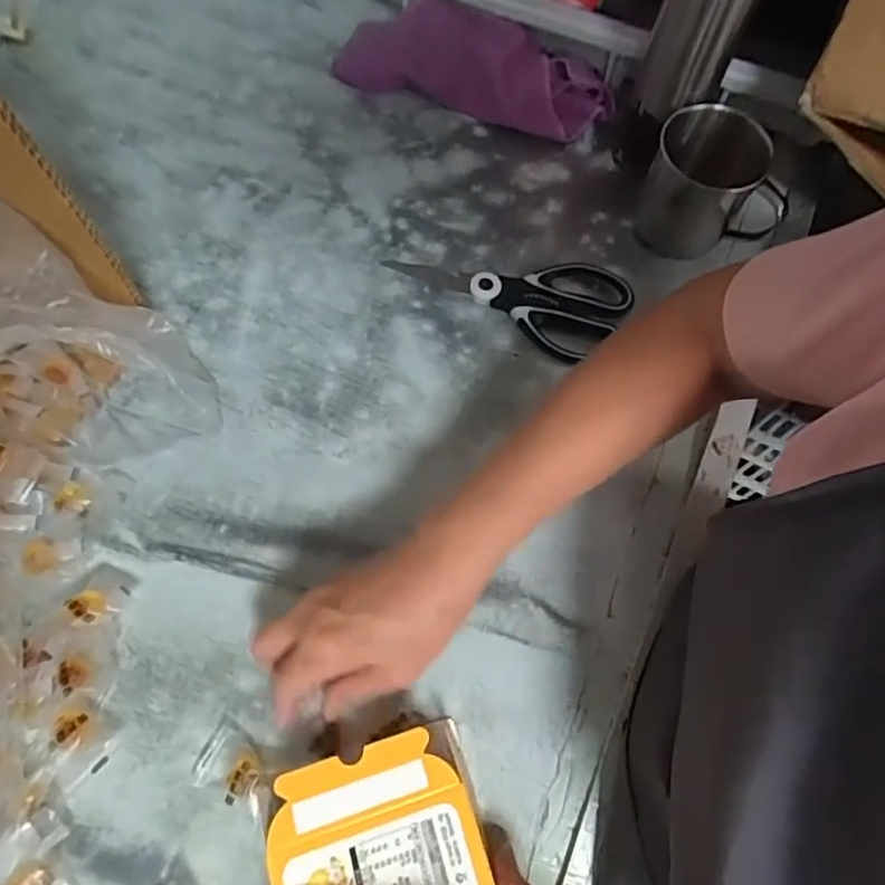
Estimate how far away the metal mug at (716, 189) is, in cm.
49.3
